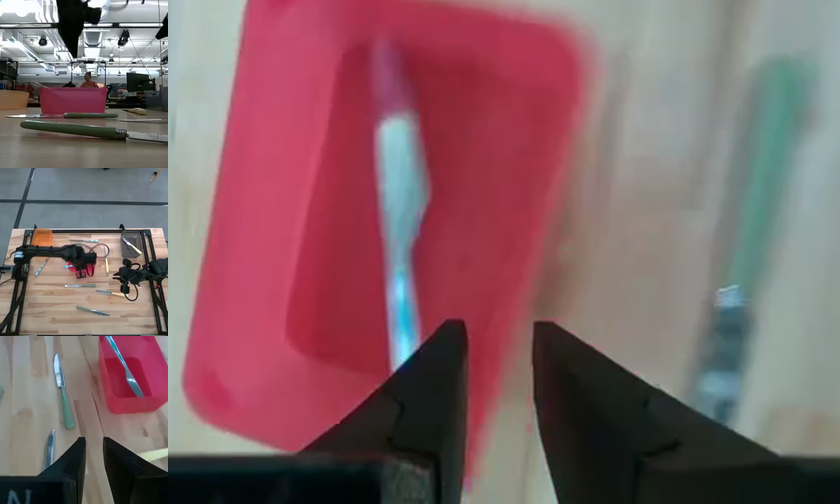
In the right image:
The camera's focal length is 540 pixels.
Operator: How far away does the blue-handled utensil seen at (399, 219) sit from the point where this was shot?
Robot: 23.9 centimeters from the camera.
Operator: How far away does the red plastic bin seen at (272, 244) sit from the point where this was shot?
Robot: 26.0 centimeters from the camera.
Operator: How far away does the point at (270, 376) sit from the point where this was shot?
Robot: 27.0 centimeters from the camera.
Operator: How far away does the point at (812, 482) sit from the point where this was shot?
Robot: 3.7 centimeters from the camera.
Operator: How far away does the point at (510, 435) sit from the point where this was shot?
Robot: 27.0 centimeters from the camera.
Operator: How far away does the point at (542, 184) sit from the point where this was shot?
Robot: 25.1 centimeters from the camera.
